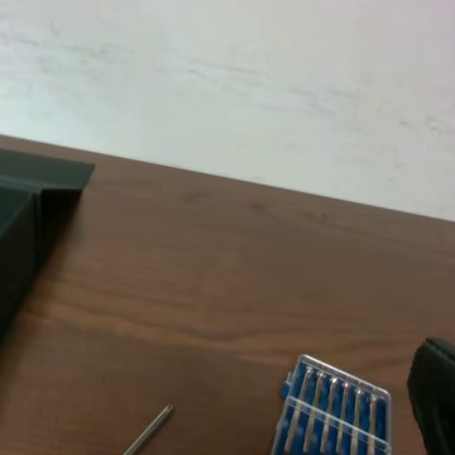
Seen from the gripper's frame, the fingertips reach the bit case at pixel (330, 405) by moving 10.6 centimeters to the right, 16.9 centimeters down and 14.3 centimeters forward.
